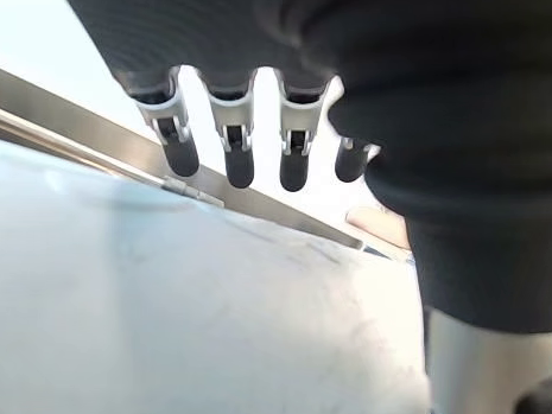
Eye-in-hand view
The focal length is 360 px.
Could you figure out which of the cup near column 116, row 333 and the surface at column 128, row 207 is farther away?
surface at column 128, row 207

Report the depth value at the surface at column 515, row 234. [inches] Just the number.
2.1

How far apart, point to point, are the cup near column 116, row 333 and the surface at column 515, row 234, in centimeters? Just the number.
8.6

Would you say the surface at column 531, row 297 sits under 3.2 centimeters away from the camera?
No.

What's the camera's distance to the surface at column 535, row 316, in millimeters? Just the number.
60

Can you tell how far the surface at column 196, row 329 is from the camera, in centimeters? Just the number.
9.5

